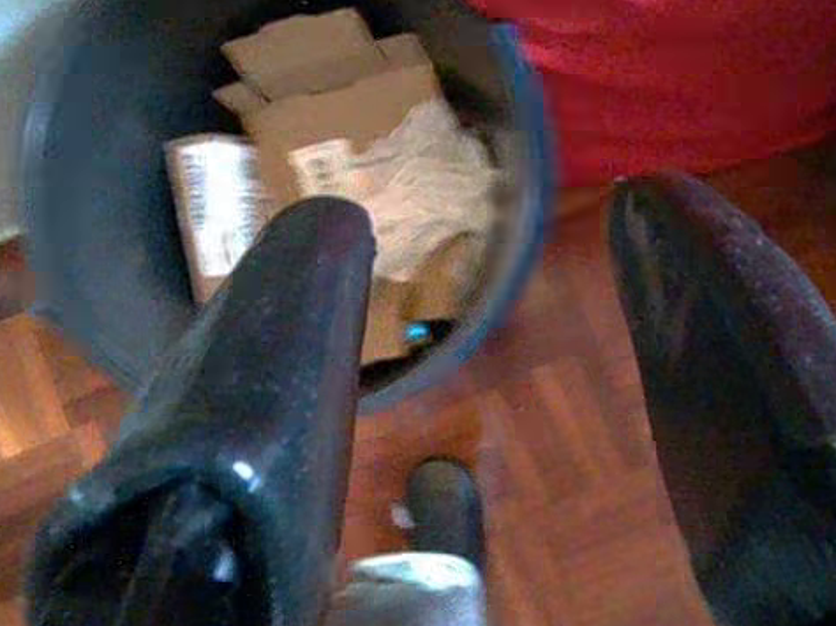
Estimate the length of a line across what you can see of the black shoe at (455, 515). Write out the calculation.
True size ≈ 6.1 cm
Opposite edges: (410, 515), (482, 515)
Apparent size = 482 − 410 = 72 px
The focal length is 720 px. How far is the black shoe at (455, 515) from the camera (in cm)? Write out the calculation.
Depth = focal length × true size / apparent size = 720 × 6.1 / 72 = 61.0 cm
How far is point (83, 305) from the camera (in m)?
0.42
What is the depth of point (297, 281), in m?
0.07
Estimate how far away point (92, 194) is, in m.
0.46
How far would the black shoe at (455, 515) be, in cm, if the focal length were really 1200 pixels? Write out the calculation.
Depth = focal length × true size / apparent size = 1200 × 6.1 / 72 = 101.7 cm
